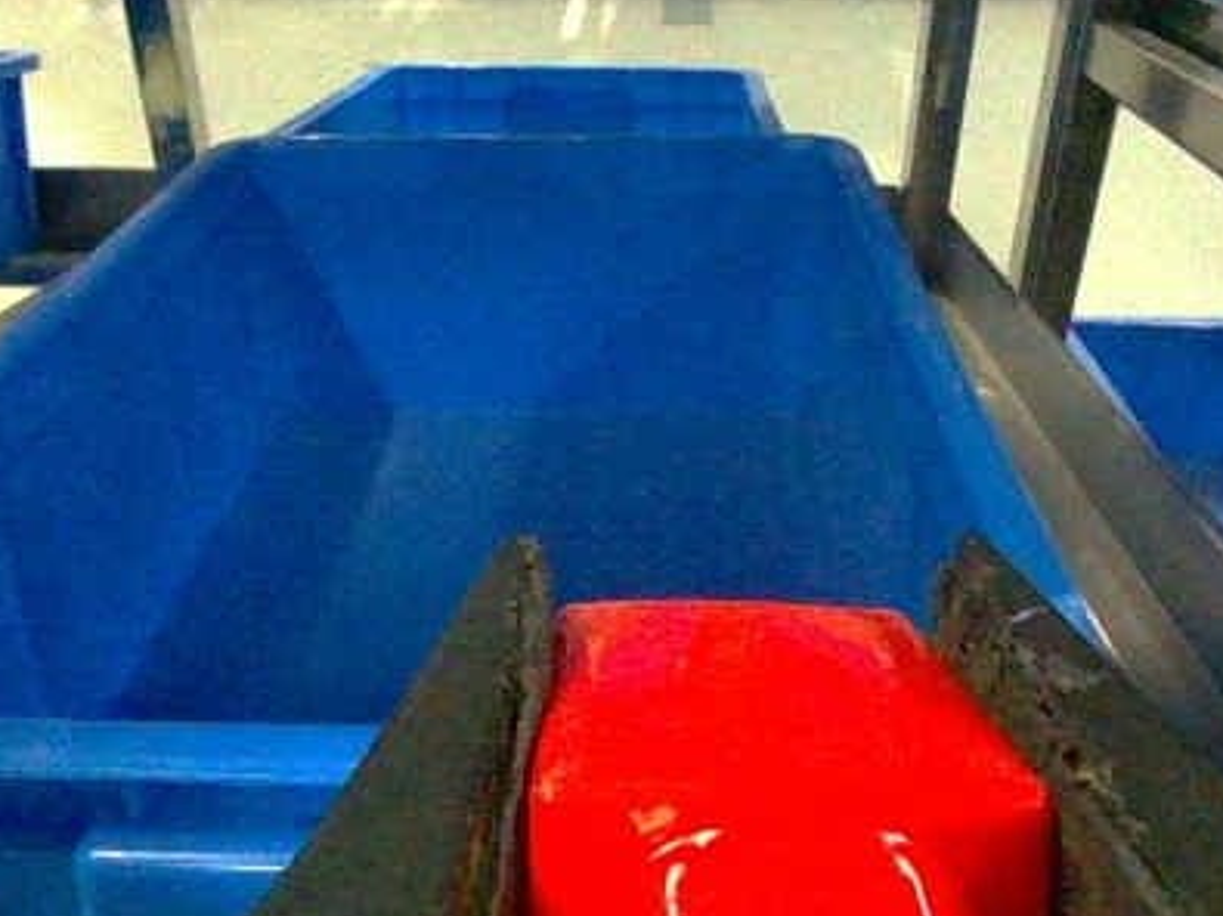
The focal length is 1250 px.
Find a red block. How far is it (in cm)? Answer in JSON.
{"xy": [784, 818], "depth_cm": 7.0}
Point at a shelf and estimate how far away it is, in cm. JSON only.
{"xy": [1069, 125], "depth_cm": 99.2}
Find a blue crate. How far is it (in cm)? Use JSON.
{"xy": [400, 428], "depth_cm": 69.1}
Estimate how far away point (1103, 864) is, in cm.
6.9
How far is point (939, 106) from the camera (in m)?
1.035
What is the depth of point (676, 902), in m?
0.067
